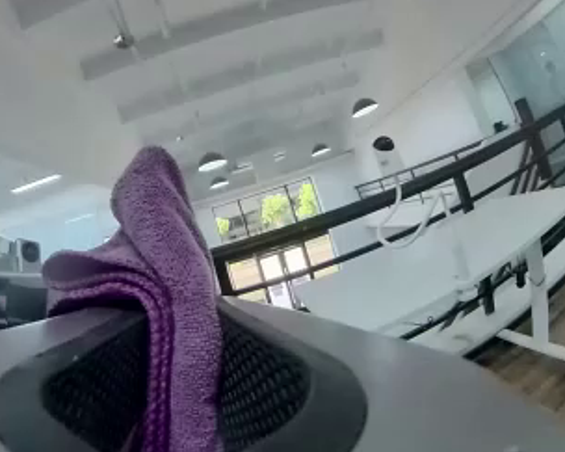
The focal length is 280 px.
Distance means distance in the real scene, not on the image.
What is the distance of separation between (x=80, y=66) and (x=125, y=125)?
1.94m

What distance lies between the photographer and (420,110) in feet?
20.19

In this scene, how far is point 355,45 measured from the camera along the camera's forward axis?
18.007 feet

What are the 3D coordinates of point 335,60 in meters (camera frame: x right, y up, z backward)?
(1.382, 3.578, -5.781)

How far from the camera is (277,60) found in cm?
515.2

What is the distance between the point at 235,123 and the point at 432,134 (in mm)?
4614

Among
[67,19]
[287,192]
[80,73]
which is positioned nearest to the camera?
[67,19]

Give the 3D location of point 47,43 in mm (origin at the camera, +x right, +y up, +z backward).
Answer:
(-2808, 2218, -2134)

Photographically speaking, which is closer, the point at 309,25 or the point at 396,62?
the point at 309,25

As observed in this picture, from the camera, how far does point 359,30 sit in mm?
5156

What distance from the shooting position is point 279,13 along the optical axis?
3.62 metres

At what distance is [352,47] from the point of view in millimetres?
5466

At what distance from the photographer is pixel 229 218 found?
8.75 m

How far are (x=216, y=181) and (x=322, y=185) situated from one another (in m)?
3.49

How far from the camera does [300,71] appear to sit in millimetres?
5706

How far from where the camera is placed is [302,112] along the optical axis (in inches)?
299.37

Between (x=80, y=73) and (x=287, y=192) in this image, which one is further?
(x=287, y=192)

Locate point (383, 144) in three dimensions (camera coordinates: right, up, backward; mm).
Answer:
(339, 252, -919)

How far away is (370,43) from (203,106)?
4047 mm

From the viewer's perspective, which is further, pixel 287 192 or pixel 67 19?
pixel 287 192

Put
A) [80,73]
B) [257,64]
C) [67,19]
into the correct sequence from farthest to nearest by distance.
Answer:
[257,64]
[80,73]
[67,19]

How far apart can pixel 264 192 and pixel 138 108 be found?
5029mm

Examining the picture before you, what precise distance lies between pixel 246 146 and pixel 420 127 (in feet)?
15.10
